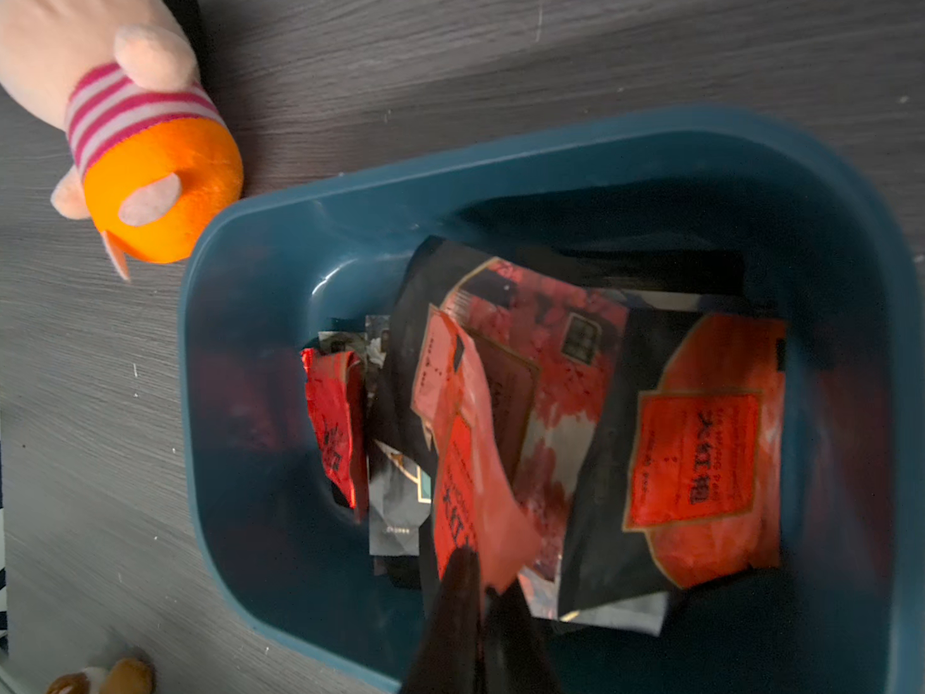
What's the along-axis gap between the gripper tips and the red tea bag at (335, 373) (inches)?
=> Approximately 3.5 in
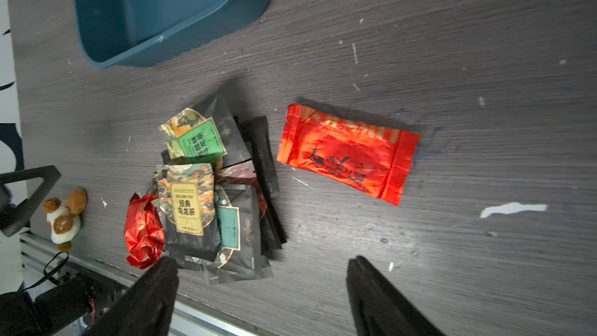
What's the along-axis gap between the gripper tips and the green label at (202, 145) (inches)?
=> Approximately 5.7 in
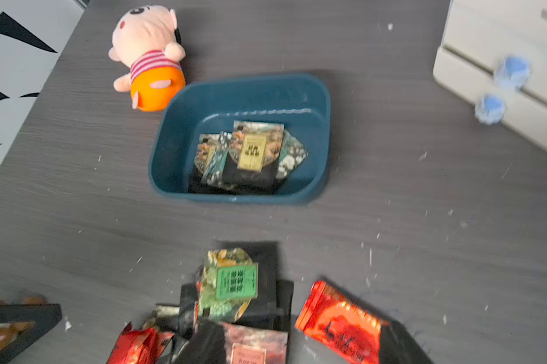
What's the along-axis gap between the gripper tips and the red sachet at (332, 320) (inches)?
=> Approximately 6.1 in
